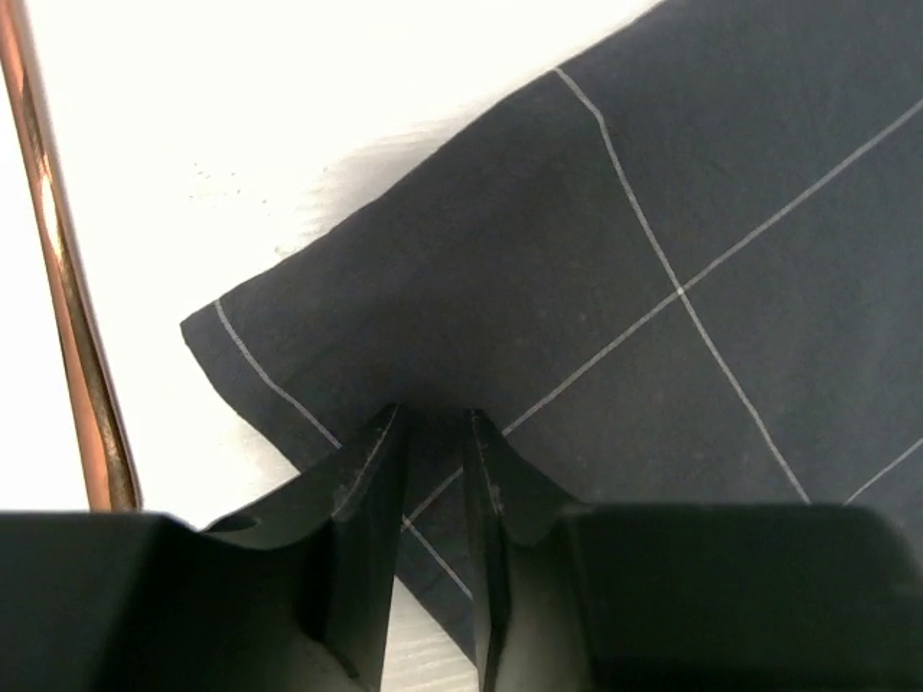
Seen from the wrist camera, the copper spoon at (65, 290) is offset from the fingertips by 8.4 cm left.
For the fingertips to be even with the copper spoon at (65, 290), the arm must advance 1.0 cm.
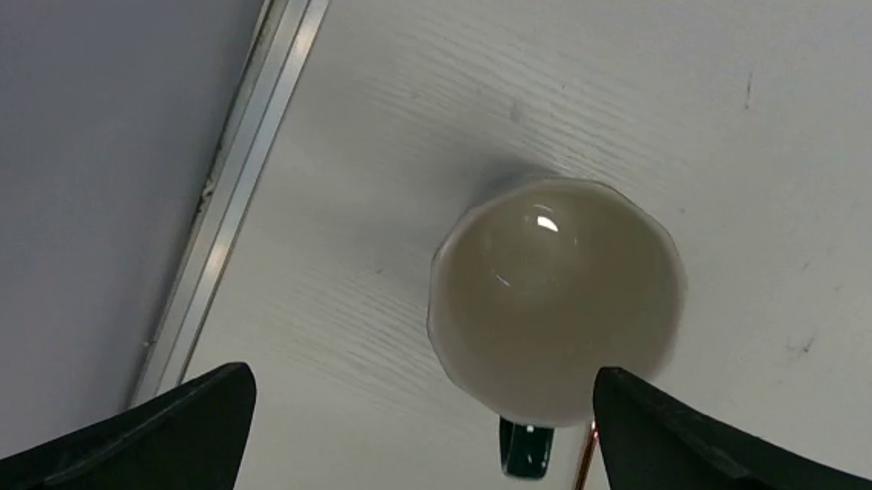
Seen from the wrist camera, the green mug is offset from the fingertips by 4.2 cm right.
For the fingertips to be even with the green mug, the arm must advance 4.6 cm.
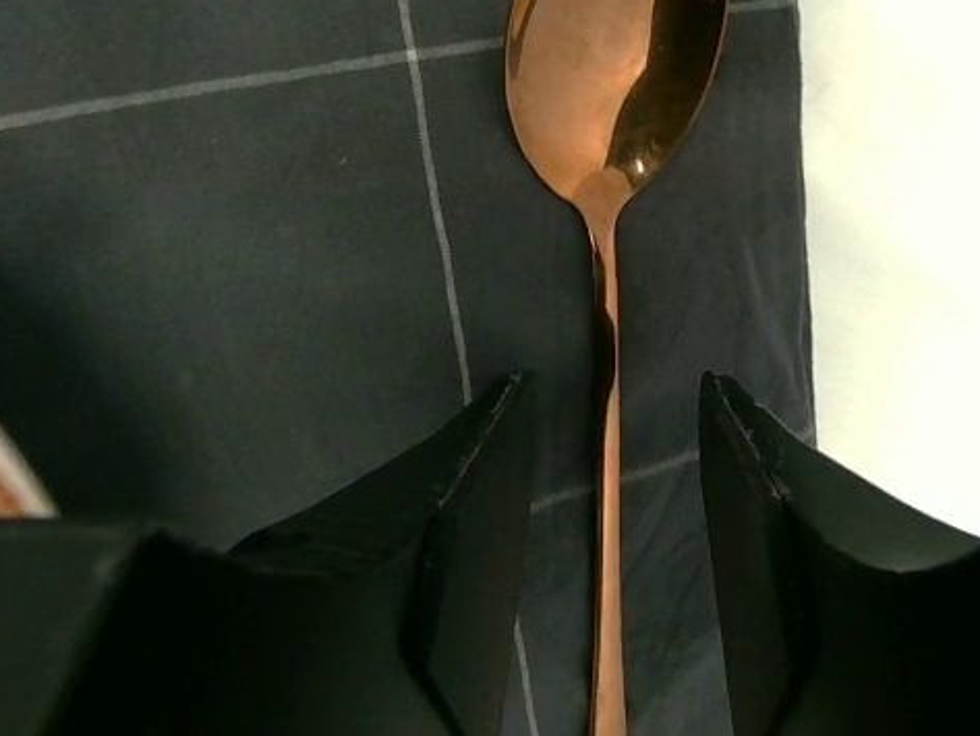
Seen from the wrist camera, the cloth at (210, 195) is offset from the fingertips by 6.2 cm left.
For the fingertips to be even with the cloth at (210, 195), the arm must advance 0.9 cm.
